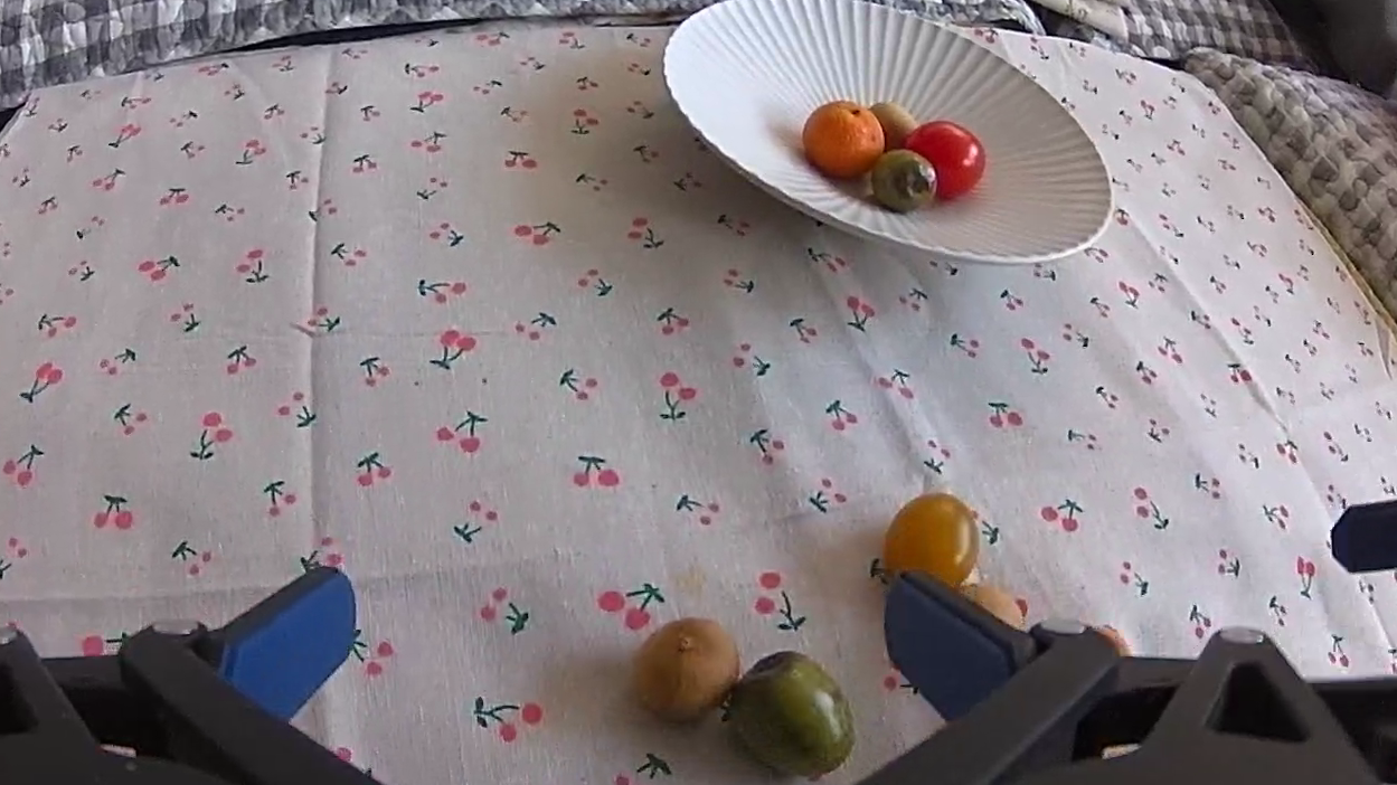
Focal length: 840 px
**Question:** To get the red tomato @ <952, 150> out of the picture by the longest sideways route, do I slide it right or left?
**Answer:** Left.

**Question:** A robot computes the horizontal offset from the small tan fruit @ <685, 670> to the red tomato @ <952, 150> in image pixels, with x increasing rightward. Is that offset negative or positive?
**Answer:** Positive.

